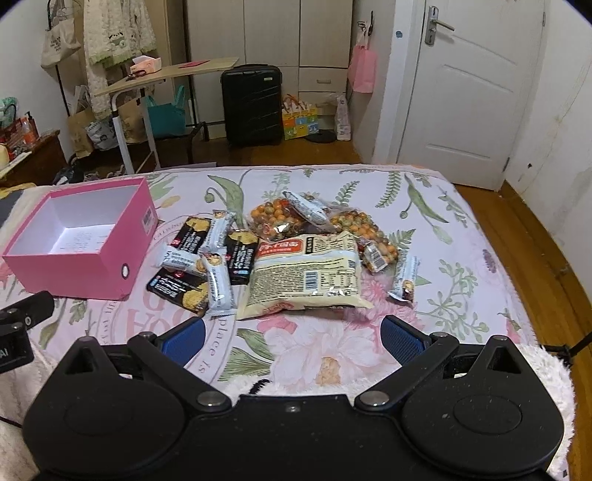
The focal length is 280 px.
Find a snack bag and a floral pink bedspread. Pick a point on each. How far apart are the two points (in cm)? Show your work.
Snack bag: pixel (307, 271), depth: about 36.9 cm
Floral pink bedspread: pixel (465, 294), depth: about 38.5 cm
Gap across the image: about 26.8 cm
Depth gap = 38.5 - 36.9 = 1.6 cm
Total distance = sqrt(gap across the image^2 + depth gap^2) = sqrt(26.8^2 + 1.6^2) = 26.8 cm
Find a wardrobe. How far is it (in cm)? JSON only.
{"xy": [303, 37], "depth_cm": 135.6}
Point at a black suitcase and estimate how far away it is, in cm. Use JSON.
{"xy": [251, 89], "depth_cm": 139.6}
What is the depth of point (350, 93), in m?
1.600
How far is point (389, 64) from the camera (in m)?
1.016
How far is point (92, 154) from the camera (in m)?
1.474
